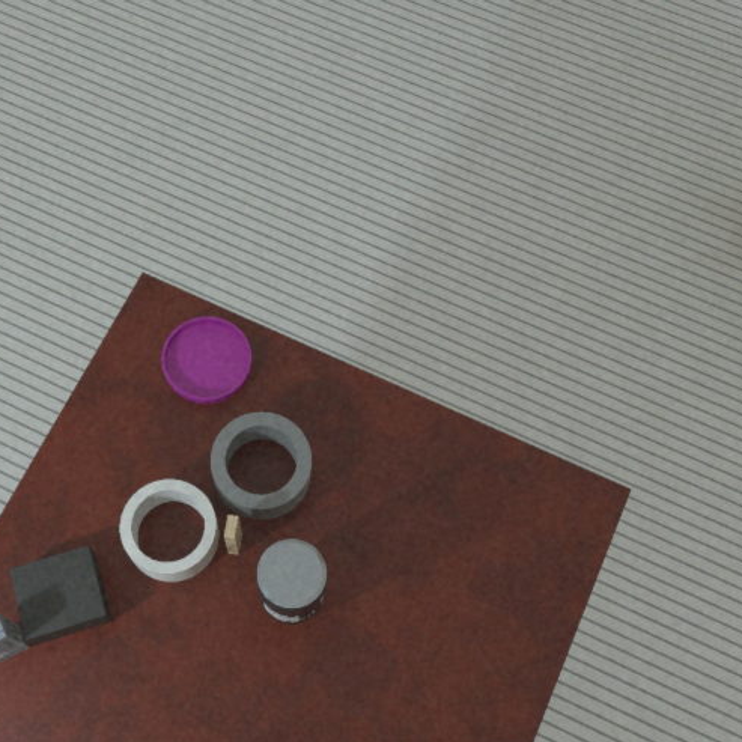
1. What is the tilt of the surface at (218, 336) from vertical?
Around 89 deg.
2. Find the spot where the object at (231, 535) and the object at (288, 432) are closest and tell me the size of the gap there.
Around 1.9 cm.
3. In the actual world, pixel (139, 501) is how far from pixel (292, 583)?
Around 20.0 cm.
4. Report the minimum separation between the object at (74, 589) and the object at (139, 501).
Around 3.4 cm.
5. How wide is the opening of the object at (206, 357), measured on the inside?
Around 9.4 cm.
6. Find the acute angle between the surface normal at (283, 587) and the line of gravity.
Around 0 deg.
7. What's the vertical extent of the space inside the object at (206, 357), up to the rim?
Around 1.2 cm.
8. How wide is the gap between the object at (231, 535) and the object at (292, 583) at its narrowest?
Around 3.6 cm.
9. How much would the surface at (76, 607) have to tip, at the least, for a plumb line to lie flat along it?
Around 90 deg.
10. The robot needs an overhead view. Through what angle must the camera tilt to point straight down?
Around 22 deg.
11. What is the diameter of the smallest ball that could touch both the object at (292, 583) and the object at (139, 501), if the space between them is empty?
Around 5.9 cm.
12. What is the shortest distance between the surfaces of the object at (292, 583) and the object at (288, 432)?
Around 5.0 cm.
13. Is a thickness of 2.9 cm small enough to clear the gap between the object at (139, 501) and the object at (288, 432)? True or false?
False.
